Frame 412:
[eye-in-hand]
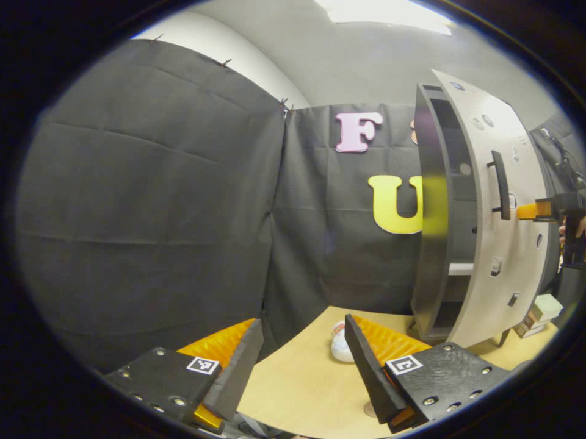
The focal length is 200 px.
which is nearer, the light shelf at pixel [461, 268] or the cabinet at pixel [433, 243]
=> the light shelf
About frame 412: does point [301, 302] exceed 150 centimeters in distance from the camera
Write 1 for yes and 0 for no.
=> 0
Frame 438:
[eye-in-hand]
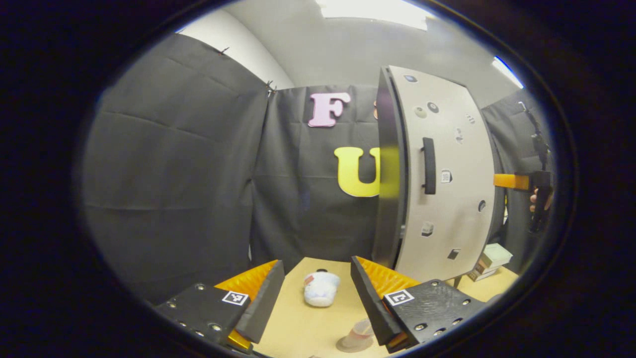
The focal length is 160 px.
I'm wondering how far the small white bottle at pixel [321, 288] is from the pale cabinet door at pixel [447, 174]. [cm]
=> approx. 56.9 centimeters
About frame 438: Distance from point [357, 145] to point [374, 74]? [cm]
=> approx. 210.1 centimeters
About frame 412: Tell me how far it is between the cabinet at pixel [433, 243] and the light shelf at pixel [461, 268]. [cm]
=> approx. 14.1 centimeters
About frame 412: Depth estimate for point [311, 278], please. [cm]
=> approx. 102.2 centimeters
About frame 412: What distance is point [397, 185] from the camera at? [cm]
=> approx. 87.0 centimeters
